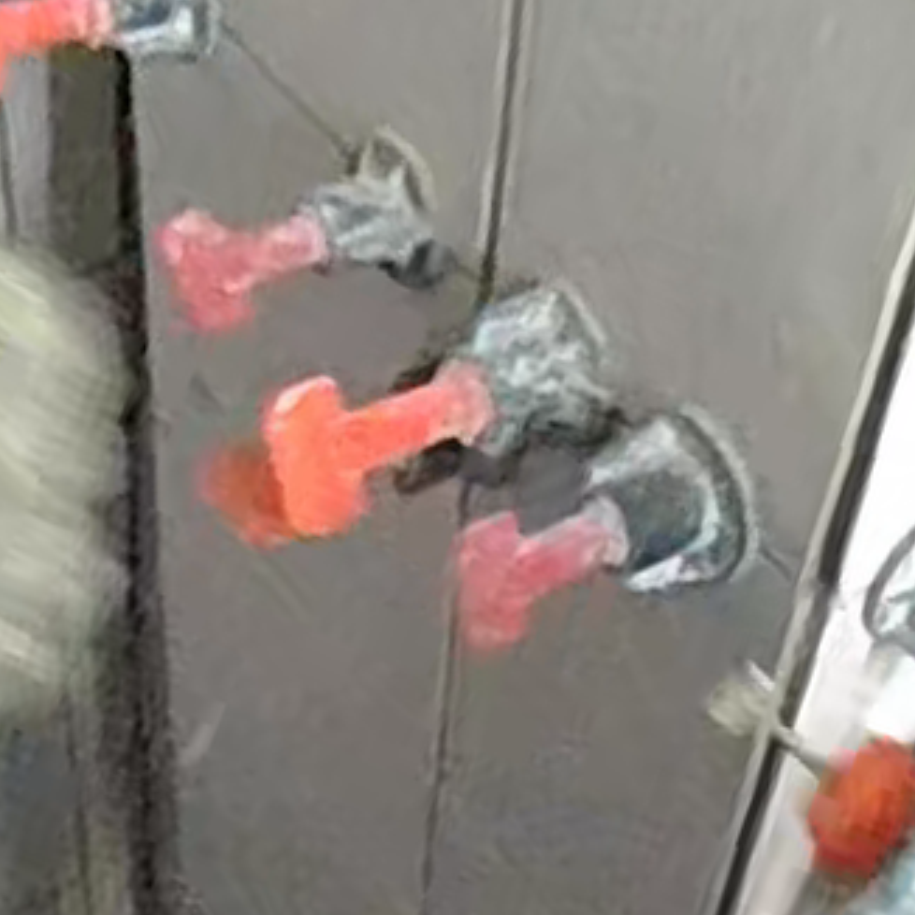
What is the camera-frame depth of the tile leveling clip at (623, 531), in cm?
31.4
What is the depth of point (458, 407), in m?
0.326
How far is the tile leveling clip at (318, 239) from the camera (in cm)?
36.4
